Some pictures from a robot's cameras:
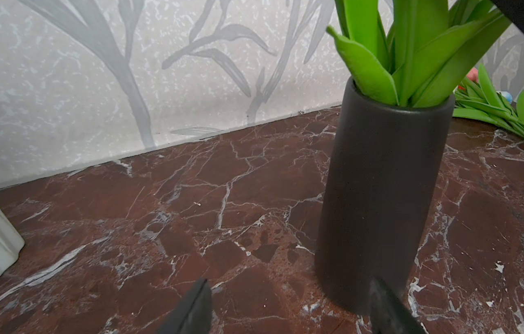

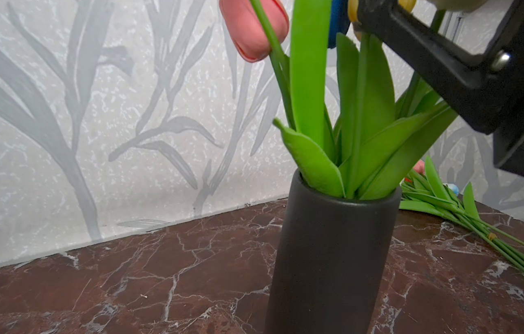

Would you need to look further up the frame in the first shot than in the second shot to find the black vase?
Yes.
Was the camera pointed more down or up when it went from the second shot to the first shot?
Down.
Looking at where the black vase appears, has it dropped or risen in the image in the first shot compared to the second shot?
Risen.
